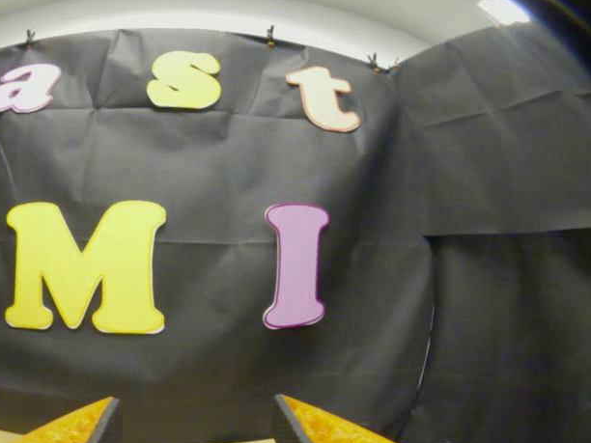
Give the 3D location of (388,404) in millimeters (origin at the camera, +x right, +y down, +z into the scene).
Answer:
(331, 566, 780)

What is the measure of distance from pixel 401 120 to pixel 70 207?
3.363 ft

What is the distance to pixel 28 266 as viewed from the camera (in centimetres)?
48.7

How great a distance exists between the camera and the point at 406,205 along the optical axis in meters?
0.935

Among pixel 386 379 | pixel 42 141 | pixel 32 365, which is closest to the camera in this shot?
pixel 32 365

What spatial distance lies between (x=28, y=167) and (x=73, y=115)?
19.0cm

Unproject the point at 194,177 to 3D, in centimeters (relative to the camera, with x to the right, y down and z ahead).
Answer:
(-22.0, -12.1, 69.8)

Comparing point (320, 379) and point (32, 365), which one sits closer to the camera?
point (32, 365)

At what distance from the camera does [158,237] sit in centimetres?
62.6

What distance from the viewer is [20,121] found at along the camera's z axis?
552 mm

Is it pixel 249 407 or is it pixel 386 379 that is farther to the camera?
pixel 386 379

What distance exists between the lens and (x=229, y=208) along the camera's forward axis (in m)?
0.708

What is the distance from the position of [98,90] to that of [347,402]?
45.29 inches

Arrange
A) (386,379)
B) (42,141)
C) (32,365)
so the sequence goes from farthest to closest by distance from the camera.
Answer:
(386,379)
(42,141)
(32,365)

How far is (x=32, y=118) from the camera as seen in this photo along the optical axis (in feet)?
1.861

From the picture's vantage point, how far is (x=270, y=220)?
0.736 metres

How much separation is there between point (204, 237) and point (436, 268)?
69.1 centimetres

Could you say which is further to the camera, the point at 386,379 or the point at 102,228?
the point at 386,379

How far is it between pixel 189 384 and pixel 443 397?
0.737 m

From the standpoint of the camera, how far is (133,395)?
0.513m

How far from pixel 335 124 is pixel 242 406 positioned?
2.888ft

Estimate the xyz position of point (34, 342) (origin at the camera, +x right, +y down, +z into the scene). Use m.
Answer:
(-0.540, 0.269, 0.452)

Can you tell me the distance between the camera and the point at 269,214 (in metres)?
0.738
